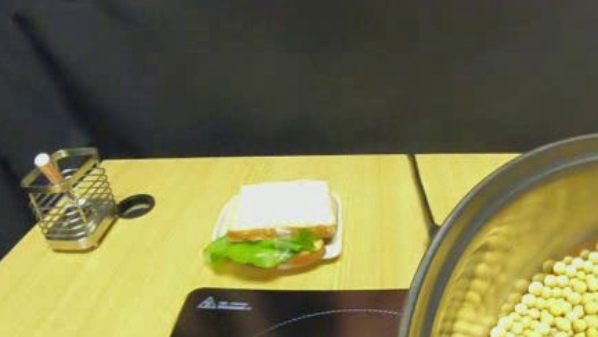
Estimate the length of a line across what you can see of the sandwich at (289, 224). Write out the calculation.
Physical size ~ 11.2 cm
Edges: (227, 224), (337, 224)
Size in the image = 337 - 227 = 110 px
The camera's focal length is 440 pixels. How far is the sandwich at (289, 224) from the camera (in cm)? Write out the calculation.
Distance from the camera = focal length * physical size / size in the image = 440 * 11.2 / 110 = 44.8 cm
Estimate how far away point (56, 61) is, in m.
0.66
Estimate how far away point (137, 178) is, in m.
0.64
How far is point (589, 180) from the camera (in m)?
0.18
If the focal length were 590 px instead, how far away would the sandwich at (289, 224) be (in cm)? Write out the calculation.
Distance from the camera = focal length * physical size / size in the image = 590 * 11.2 / 110 = 60.1 cm
